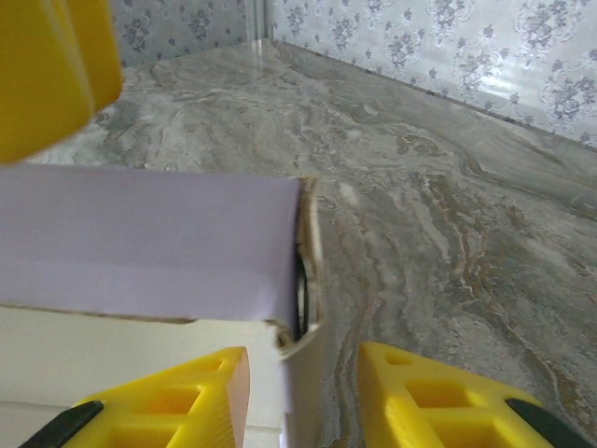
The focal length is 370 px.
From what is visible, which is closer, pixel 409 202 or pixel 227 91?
pixel 409 202

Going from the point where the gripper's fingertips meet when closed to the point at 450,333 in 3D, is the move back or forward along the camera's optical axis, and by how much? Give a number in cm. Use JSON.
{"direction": "forward", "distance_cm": 12.0}

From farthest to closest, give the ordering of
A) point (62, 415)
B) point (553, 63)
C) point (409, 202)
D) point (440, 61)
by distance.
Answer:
point (440, 61)
point (553, 63)
point (409, 202)
point (62, 415)

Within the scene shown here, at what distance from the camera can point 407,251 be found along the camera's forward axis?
264mm

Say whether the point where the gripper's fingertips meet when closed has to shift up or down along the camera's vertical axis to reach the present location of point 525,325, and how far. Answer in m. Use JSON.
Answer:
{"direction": "down", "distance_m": 0.026}

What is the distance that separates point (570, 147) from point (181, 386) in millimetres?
458

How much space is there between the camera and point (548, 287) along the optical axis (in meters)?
0.241

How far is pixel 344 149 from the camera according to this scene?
0.372 metres

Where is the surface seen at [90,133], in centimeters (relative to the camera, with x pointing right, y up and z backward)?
(-22.5, 9.7, -38.8)

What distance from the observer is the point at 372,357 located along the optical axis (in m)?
0.081

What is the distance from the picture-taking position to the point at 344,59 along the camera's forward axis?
0.613 metres

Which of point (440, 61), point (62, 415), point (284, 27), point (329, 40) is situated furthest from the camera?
point (284, 27)

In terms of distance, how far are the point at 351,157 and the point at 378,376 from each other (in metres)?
0.308

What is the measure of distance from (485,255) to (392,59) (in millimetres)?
393

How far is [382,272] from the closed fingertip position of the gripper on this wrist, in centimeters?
16.5

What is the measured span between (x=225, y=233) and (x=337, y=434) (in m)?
0.147

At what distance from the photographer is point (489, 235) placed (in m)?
0.279

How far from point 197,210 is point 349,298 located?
0.176m

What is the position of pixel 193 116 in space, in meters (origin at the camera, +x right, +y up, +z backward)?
(-0.124, 0.127, -0.425)

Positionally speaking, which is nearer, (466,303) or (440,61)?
(466,303)

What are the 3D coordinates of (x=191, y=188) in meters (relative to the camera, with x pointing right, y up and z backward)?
(-0.023, 0.008, -0.076)

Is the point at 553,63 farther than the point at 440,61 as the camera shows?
No

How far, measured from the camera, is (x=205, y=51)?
0.616 metres

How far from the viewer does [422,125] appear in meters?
0.418

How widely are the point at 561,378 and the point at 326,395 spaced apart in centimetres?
12.7

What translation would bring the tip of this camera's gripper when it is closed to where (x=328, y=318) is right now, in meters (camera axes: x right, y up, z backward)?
(0.016, -0.021, -0.126)

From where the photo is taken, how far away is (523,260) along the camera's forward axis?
0.849ft
